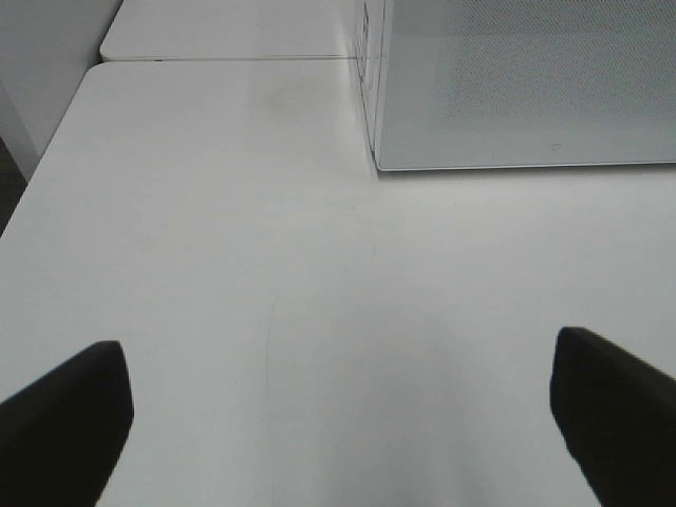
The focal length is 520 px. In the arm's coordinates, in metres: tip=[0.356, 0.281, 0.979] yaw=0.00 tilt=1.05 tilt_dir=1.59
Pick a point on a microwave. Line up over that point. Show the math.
Microwave: at (529, 86)
Spot straight below the gripper: below the picture
Error right in the picture ≈ 0.173 m
Error up in the picture ≈ 0.346 m
Picture right, in the arm's axes = (cos(yaw), sin(yaw)) = (cos(0.00), sin(0.00)) = (1.000, 0.000)
Picture up, in the arm's axes = (-sin(yaw), cos(yaw)) = (0.000, 1.000)
Move = error right × picture right + error up × picture up = 0.173 × (1.000, 0.000) + 0.346 × (0.000, 1.000) = (0.173, 0.346) m
Goal = tip + move = (0.356, 0.281) + (0.173, 0.346) = (0.529, 0.627) m
Distance to move = √(0.173² + 0.346²) = 0.387 m
Lined up before moving (within 0.02 m)? 0.387 ≥ 0.02, so no
